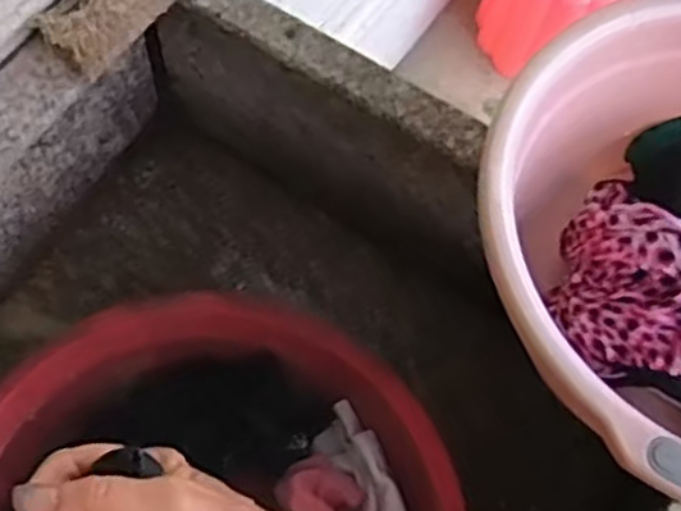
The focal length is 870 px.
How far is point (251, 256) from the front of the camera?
82.8cm

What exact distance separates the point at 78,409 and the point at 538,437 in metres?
0.390

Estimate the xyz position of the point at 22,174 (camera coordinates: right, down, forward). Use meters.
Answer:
(-0.270, -0.068, 0.728)

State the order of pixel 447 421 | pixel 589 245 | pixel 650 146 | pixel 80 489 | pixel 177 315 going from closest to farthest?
1. pixel 80 489
2. pixel 589 245
3. pixel 650 146
4. pixel 177 315
5. pixel 447 421

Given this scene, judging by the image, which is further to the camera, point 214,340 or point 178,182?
point 178,182

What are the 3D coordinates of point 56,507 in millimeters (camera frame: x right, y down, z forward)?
(-102, 90, 305)

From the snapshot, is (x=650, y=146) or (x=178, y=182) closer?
(x=650, y=146)

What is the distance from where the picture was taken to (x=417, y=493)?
63.9 cm

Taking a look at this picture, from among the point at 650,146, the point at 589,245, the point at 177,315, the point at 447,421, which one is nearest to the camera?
the point at 589,245

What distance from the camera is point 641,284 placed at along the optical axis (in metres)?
0.506

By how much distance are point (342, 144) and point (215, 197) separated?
0.521 feet

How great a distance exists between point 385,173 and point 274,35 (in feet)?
0.499

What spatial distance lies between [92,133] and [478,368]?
408 mm

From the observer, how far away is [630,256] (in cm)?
50.5

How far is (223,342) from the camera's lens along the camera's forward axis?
68.4 cm

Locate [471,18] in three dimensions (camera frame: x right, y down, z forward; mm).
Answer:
(232, -420, 1572)

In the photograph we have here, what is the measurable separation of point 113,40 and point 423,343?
1.239 ft

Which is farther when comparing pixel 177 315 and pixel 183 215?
pixel 183 215

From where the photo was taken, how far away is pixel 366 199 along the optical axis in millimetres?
783

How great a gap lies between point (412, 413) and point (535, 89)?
261mm

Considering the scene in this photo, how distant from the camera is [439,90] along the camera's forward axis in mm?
1565

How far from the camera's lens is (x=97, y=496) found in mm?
308

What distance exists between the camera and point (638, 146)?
635mm
